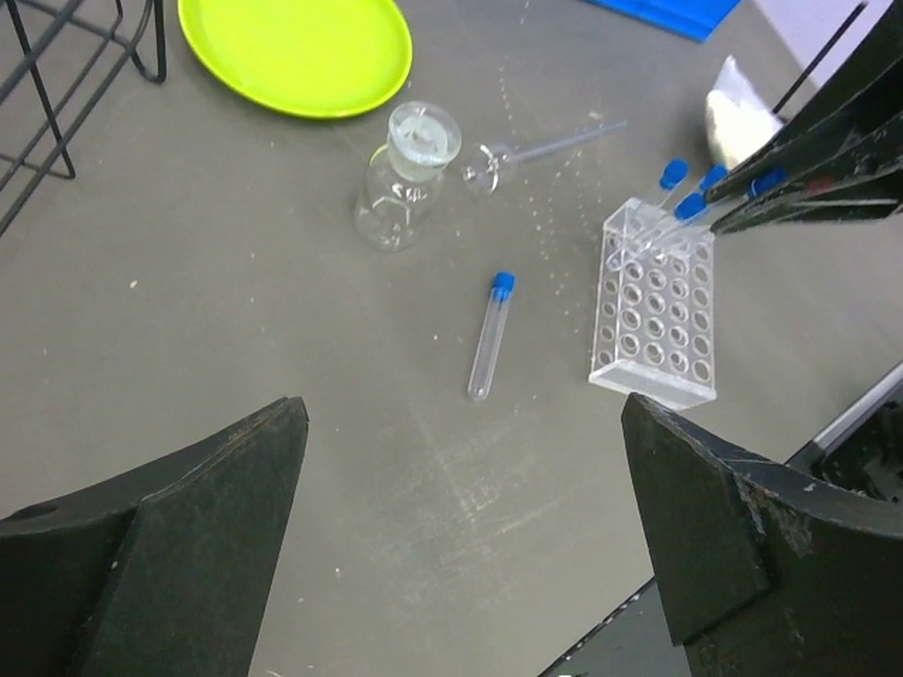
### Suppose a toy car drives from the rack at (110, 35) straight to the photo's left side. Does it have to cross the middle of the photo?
no

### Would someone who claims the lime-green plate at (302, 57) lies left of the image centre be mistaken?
no

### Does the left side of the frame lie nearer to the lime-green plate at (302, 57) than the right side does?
yes

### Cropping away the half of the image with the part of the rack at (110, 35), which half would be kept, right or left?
right

